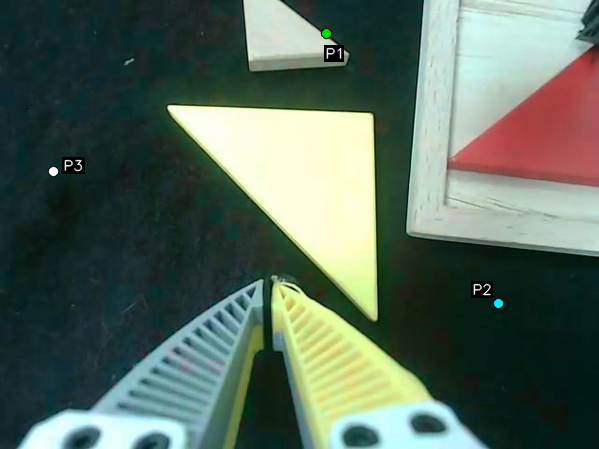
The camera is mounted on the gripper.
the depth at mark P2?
approx. 5.4 inches
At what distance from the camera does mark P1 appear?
approx. 5.9 inches
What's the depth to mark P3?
approx. 5.6 inches
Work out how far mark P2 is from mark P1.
approx. 4.2 inches
